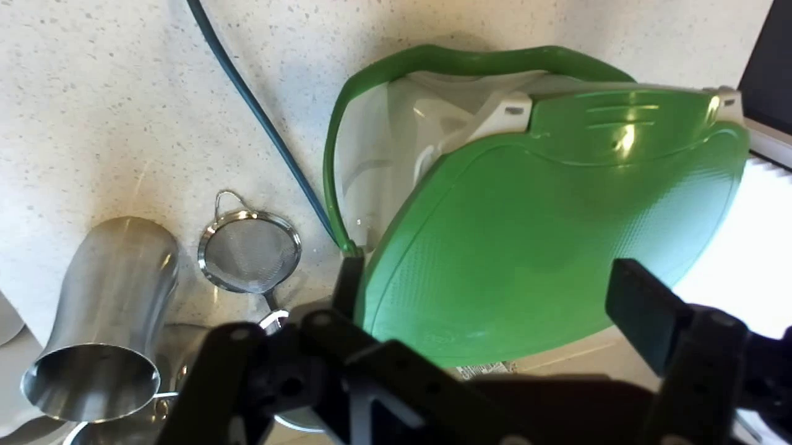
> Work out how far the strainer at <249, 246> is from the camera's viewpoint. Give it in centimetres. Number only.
45.2
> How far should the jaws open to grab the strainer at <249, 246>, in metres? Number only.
0.095
